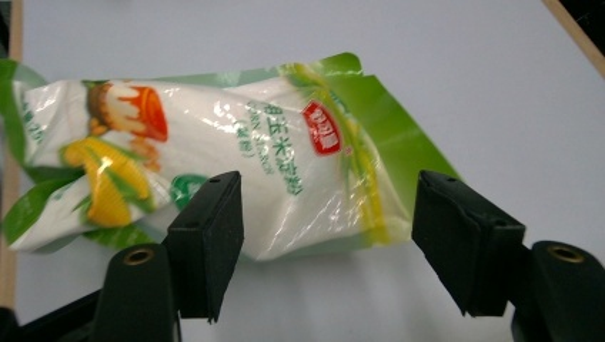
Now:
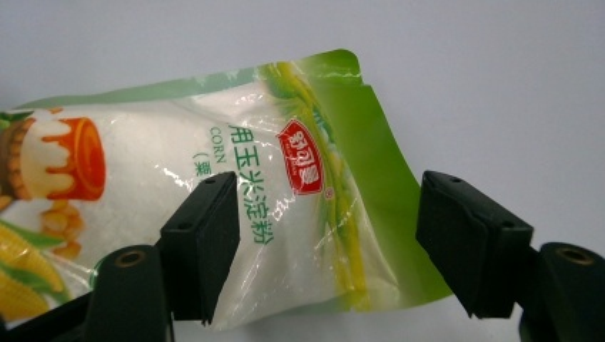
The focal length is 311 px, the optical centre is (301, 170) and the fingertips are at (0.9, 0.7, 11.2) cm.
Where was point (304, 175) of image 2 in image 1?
[324, 141]
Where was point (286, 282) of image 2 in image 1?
[316, 223]
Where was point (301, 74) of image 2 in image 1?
[314, 72]
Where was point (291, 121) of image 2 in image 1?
[311, 102]
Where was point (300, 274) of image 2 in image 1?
[328, 216]
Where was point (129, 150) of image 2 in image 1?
[184, 114]
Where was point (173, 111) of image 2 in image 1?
[215, 91]
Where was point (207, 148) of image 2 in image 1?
[245, 117]
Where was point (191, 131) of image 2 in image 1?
[232, 104]
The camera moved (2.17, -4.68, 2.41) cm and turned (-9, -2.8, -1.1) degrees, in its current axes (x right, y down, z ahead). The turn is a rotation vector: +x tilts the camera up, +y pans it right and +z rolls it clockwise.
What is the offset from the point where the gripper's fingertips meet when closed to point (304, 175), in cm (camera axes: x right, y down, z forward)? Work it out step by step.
Same point in image 1: (324, 141)
Lens distortion: small
Without the rotation = (324, 141) rotated by (9, 2.8, 1.1) degrees = (341, 91)
Disparity in y = 91 − 175 = -84 px
Pixels from centre = 91 − 170 = -79 px
Depth = (focal length × move down − pixels from centre × move ahead) / disparity = (311 × (-4.68) − (-79) × 2.41) / (-84) = (-1455.48 − (-190.39)) / (-84) = -1265.09 / (-84) = 15.1 cm
Right of the camera = (x − centre x) × depth / focal length = (304 − 301) × 15.1 / 311 = 0.1 cm
Down from the camera = (y − centre y) × depth / focal length = (175 − 170) × 15.1 / 311 = 0.2 cm
Offset = (right, down, depth) − fingertips = (0.1, 0.2, 15.1) − (0.9, 0.7, 11.2) = (-0.8, -0.5, 3.9) cm
Is that point where the fingertips would close? no
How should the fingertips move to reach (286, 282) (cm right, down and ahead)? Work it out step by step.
Same point in image 1: (316, 223)
Lens distortion: small
Without the rotation = (316, 223) rotated by (9, 2.8, 1.1) degrees = (330, 174)
Disparity in y = 174 − 282 = -108 px
Pixels from centre = 174 − 170 = 4 px
Depth = (focal length × move down − pixels from centre × move ahead) / disparity = (311 × (-4.68) − 4 × 2.41) / (-108) = (-1455.48 − 9.64) / (-108) = -1465.12 / (-108) = 13.6 cm
Right of the camera = (x − centre x) × depth / focal length = (286 − 301) × 13.6 / 311 = -0.7 cm
Down from the camera = (y − centre y) × depth / focal length = (282 − 170) × 13.6 / 311 = 4.9 cm
Offset = (right, down, depth) − fingertips = (-0.7, 4.9, 13.6) − (0.9, 0.7, 11.2) = (-1.6, 4.2, 2.4) cm
Is that point where the fingertips would close? no
